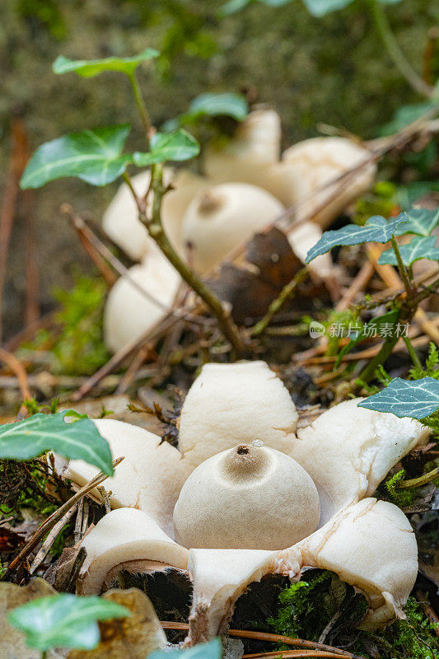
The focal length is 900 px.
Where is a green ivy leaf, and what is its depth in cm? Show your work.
Location: (63, 621)
Edges: (12, 624), (129, 614)
Span in the image = √((129 − 12)² + (624 − 614)²) = 117 px
Actual span ≈ 1.8 cm
Distance = focal length × actual span ÷ span in the image = 900 × 1.8 ÷ 117 = 13.8 cm
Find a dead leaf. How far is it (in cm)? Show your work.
Location: (259, 276)
Edges: (229, 302), (291, 250)
Span in the image = √((291 − 229)² + (302 − 250)²) = 81 px
Actual span ≈ 2.2 cm
Distance = focal length × actual span ÷ span in the image = 900 × 2.2 ÷ 81 = 24.4 cm
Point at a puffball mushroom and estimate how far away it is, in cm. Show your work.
Location: (254, 483)
Edges: (67, 473), (405, 517)
Span in the image = √((405 − 67)² + (517 − 473)²) = 341 px
Actual span ≈ 6.4 cm
Distance = focal length × actual span ÷ span in the image = 900 × 6.4 ÷ 341 = 16.9 cm
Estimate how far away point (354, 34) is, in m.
0.316
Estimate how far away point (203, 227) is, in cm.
26.7
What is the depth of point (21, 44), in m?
0.326
